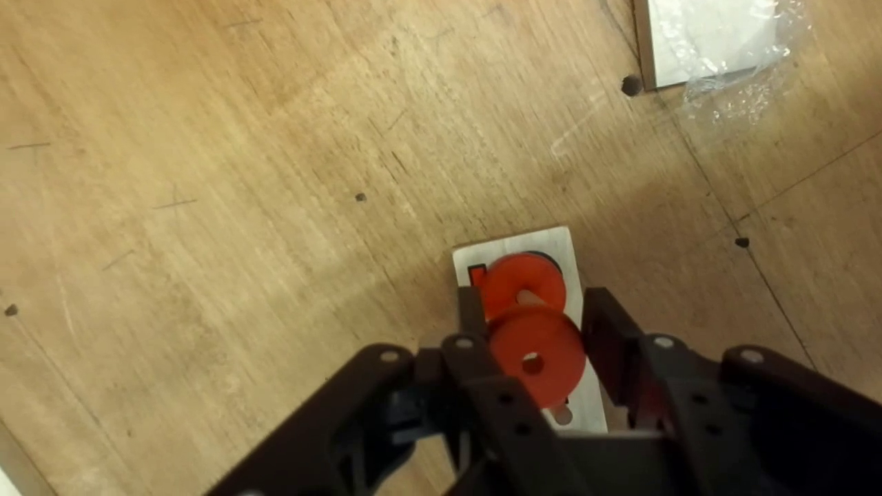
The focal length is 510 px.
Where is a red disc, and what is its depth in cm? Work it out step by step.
Pixel: (537, 352)
Edge pixels: (504, 313), (577, 384)
Apparent size = √((577 − 504)² + (384 − 313)²) = 102 px
Actual size ≈ 3.2 cm
Depth = focal length × actual size / apparent size = 510 × 3.2 / 102 = 16.0 cm
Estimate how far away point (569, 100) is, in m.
0.229
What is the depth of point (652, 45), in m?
0.212
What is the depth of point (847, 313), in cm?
24.2
